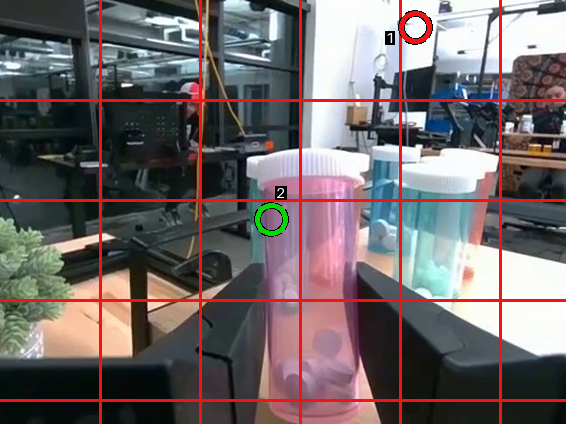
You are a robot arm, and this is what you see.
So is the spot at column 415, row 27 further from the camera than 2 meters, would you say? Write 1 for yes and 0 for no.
1
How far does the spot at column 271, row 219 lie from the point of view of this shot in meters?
0.10 meters
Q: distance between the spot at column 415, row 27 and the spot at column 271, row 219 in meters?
5.37 meters
